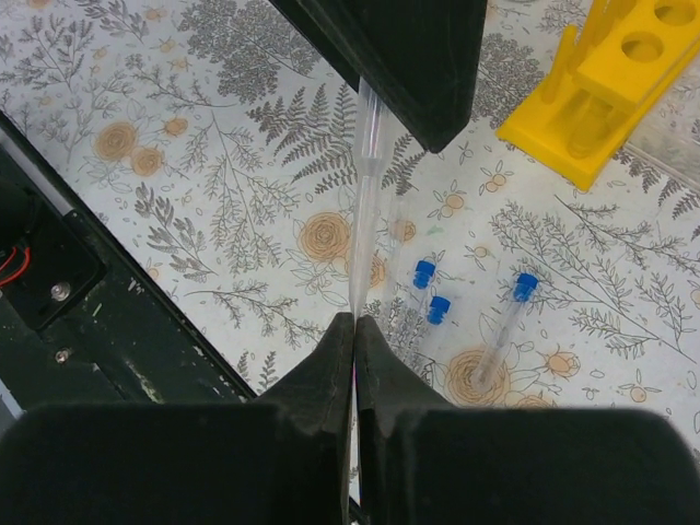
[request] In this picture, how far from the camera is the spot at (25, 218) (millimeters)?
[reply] The distance between the lens and the spot at (25, 218) is 377 mm.
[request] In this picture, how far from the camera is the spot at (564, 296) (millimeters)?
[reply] The distance between the lens and the spot at (564, 296) is 314 mm.
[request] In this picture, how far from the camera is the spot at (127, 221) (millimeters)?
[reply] The distance between the lens and the spot at (127, 221) is 388 mm.
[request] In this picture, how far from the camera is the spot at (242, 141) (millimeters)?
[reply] The distance between the lens and the spot at (242, 141) is 396 mm.
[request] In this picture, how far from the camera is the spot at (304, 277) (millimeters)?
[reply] The distance between the lens and the spot at (304, 277) is 348 mm.
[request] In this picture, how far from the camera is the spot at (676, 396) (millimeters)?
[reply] The distance between the lens and the spot at (676, 396) is 284 mm.
